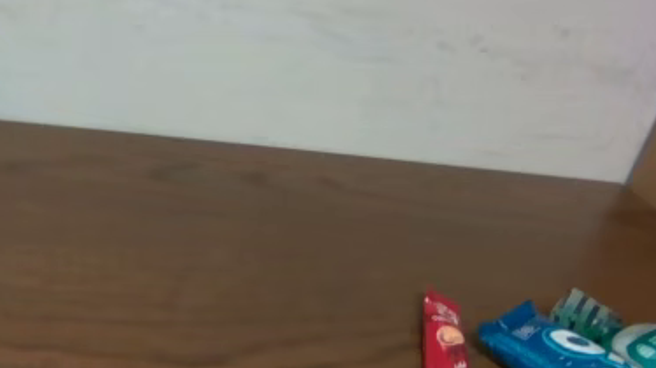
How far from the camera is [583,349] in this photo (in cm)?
36.9

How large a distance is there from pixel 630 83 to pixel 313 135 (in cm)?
34.8

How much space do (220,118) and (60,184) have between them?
19.0 cm

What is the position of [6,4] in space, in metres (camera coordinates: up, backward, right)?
(0.169, -0.500, -0.299)

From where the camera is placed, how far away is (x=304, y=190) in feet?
1.810

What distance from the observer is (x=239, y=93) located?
0.589 metres

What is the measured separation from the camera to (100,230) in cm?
41.7

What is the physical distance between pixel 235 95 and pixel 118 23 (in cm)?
13.5

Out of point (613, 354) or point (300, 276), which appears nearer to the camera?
point (613, 354)

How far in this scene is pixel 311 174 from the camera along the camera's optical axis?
584mm

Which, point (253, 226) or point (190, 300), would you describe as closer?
point (190, 300)

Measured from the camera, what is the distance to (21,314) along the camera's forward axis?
0.319 metres

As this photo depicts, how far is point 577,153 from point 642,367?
38.4 cm

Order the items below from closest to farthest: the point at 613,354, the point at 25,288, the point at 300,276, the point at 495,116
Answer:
the point at 25,288 → the point at 613,354 → the point at 300,276 → the point at 495,116

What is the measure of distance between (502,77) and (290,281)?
1.180ft

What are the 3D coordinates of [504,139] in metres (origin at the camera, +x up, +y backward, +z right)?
(0.048, -0.682, 0.193)

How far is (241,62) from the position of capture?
574mm

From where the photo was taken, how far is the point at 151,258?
40.0 cm

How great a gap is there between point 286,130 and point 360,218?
0.148 metres

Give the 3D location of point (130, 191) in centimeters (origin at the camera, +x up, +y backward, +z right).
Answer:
(-0.6, -47.8, -17.2)

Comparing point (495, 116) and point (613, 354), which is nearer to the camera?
point (613, 354)

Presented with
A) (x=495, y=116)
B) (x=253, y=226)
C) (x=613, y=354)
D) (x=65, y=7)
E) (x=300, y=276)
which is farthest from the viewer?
(x=495, y=116)

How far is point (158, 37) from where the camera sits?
54.5cm
